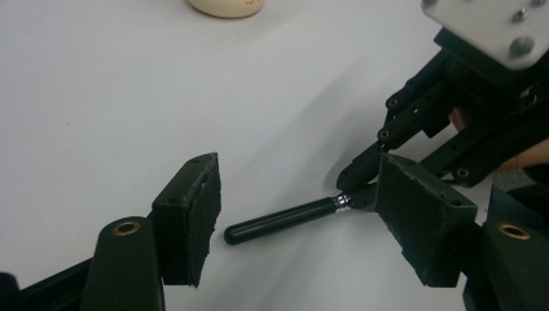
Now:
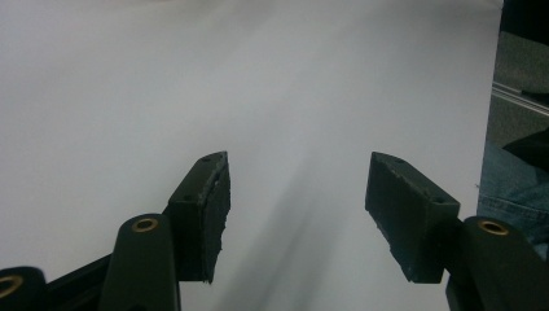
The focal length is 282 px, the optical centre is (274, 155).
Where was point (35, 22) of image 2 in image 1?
[116, 25]
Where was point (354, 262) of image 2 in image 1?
[378, 259]
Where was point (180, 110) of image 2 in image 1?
[234, 114]
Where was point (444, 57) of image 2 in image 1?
hidden
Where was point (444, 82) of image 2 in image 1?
hidden
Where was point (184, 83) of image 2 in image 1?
[238, 92]
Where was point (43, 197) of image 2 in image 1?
[116, 168]
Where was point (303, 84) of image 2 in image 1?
[339, 107]
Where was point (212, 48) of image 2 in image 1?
[263, 67]
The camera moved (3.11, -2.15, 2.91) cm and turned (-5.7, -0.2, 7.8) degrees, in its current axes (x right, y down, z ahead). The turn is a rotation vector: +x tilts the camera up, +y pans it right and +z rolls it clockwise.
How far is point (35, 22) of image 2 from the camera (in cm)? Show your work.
Match in image 1: (116, 25)
Lens distortion: small
With the camera's turn undone = (116, 25) rotated by (5.7, 0.2, -7.8) degrees = (91, 14)
Shift in x = 91 - 35 = 56 px
Pixels from centre = 91 - 274 = -183 px
Depth = (focal length * move right - pixels from centre * move ahead) / shift = (282 * 3.11 - (-183) * 2.91) / 56 = (877.02 - (-532.53)) / 56 = 1409.55 / 56 = 25.2 cm
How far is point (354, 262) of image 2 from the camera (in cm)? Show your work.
Match in image 1: (378, 259)
Lens distortion: small
With the camera's turn undone = (378, 259) rotated by (5.7, 0.2, -7.8) degrees = (387, 214)
Shift in y = 214 - 262 = -48 px
Pixels from centre = 214 - 155 = 59 px
Depth = (focal length * move down - pixels from centre * move ahead) / shift = (282 * (-2.15) - 59 * 2.91) / (-48) = (-606.3 - 171.69) / (-48) = -777.99 / (-48) = 16.2 cm
